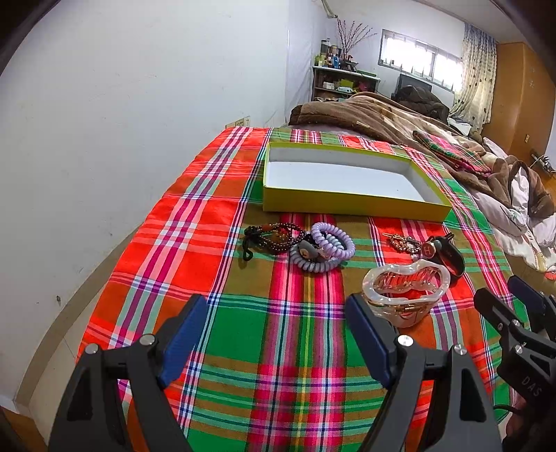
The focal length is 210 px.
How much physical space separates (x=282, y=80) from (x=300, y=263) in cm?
178.0

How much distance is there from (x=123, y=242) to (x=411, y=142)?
1239 millimetres

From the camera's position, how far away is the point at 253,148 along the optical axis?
38.2cm

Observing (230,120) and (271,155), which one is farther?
(230,120)

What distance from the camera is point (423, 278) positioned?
0.553 ft

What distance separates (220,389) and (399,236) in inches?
9.81

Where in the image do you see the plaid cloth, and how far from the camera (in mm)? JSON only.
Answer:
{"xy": [243, 334], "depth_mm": 155}

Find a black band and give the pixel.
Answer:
[450,257]

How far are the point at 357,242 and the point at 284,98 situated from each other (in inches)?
70.53

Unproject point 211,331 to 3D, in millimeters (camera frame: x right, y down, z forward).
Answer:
(-50, 74, 155)

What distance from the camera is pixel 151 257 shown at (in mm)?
201

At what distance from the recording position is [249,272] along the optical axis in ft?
0.653

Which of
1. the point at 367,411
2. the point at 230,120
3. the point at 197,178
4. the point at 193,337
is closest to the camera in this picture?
the point at 193,337

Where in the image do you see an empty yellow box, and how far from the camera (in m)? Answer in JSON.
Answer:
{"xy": [351, 202], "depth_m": 0.238}

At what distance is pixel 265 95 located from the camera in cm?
129.6

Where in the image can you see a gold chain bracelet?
[403,243]

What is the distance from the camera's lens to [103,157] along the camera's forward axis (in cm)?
55.0

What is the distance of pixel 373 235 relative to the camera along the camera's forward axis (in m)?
0.233

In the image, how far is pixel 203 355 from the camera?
140 mm

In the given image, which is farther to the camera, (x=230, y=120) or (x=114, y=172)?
(x=230, y=120)

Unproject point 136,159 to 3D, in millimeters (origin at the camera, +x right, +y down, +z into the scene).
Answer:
(-565, -325, 697)
